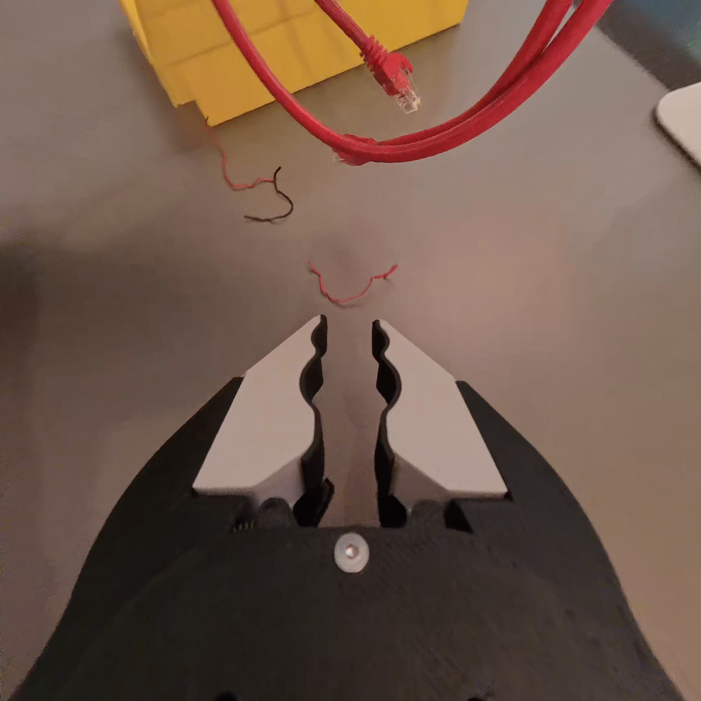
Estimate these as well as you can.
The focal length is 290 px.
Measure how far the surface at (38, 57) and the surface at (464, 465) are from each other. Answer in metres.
0.533m
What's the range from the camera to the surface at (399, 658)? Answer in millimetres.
39mm
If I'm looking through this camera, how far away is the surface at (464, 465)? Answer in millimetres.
68mm
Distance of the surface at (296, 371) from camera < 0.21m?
yes
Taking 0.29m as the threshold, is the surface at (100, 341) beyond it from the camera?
no
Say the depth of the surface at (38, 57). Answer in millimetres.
303mm
